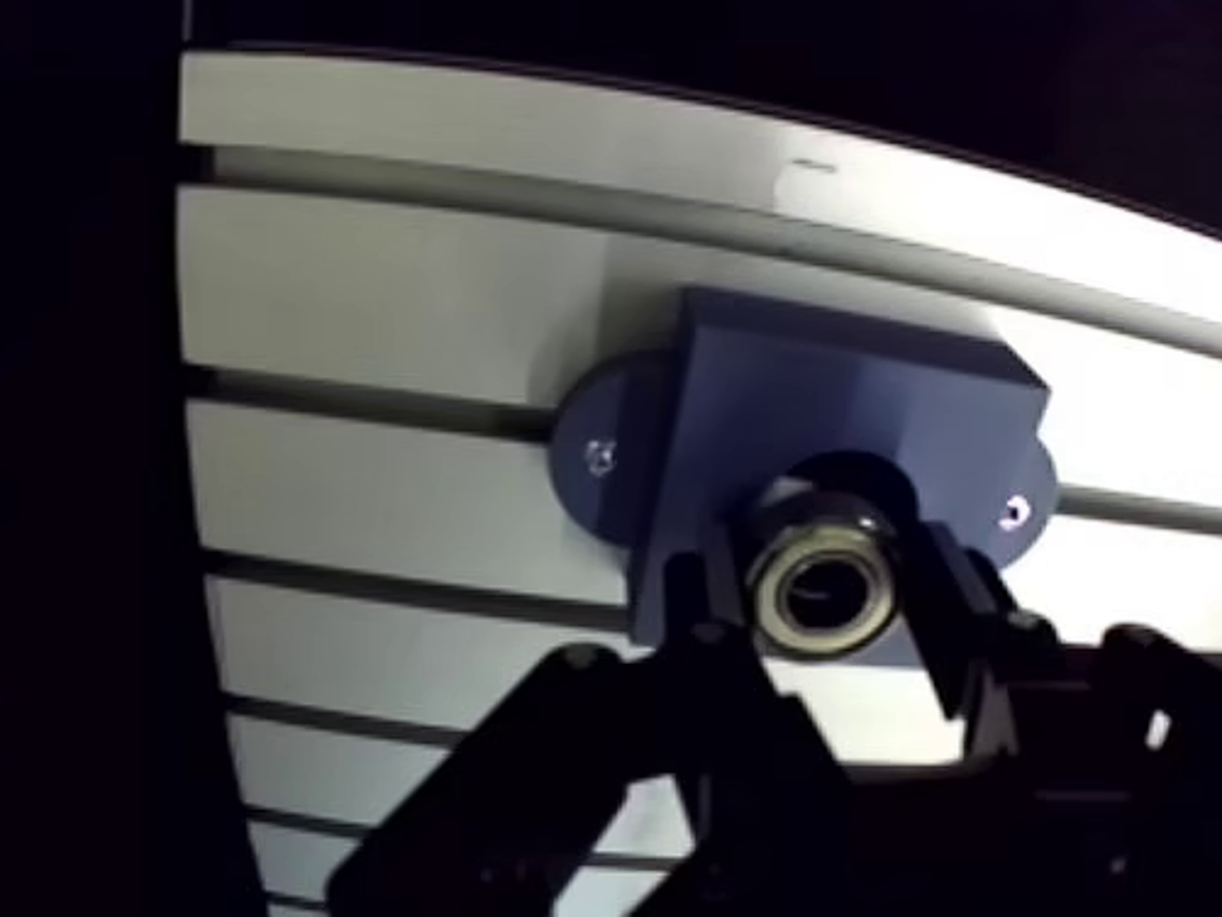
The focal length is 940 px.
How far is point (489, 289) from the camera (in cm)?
18.8
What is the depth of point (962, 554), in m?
0.16
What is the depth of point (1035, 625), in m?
0.13
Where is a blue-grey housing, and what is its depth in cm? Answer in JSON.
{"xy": [852, 401], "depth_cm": 17.7}
